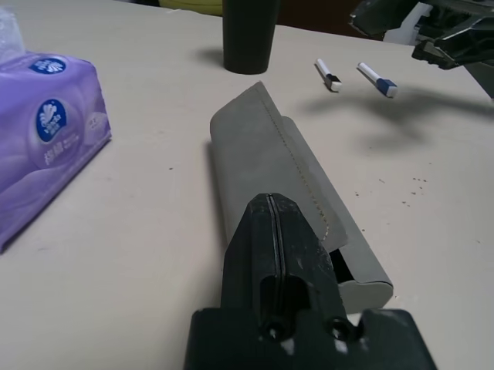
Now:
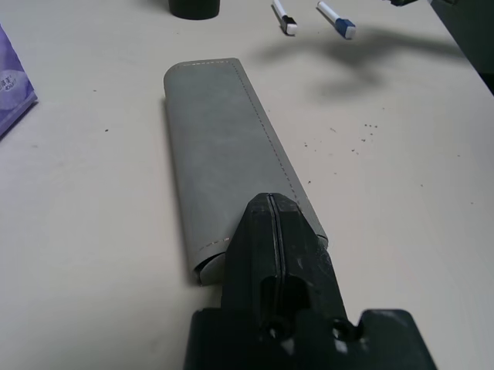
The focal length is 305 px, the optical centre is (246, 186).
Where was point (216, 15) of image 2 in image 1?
[265, 70]
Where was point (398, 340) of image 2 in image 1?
on the gripper
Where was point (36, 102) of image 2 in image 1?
[110, 140]
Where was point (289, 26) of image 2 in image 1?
[333, 83]
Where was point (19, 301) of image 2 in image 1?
[95, 321]
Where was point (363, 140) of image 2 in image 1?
[413, 193]
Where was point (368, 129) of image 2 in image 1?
[417, 183]
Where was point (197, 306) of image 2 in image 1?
hidden
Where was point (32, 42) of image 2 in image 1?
[107, 88]
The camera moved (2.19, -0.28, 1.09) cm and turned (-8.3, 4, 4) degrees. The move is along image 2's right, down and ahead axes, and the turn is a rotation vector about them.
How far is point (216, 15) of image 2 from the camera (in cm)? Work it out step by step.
In image 1: (265, 70)
Lens distortion: small
Without the rotation = (265, 70) rotated by (8.3, -4, -4) degrees = (234, 16)
Disparity in x = 234 − 216 = 18 px
Pixels from centre = 234 − 246 = -12 px
Depth = (focal length × move right − pixels from centre × move ahead) / disparity = (305 × 2.19 − (-12) × 1.09) / 18 = (667.95 − (-13.08)) / 18 = 681.03 / 18 = 37.8 cm
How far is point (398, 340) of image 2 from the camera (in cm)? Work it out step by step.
In image 1: it moves with the camera, so can't triangulate
Depth ≈ 5.6 cm
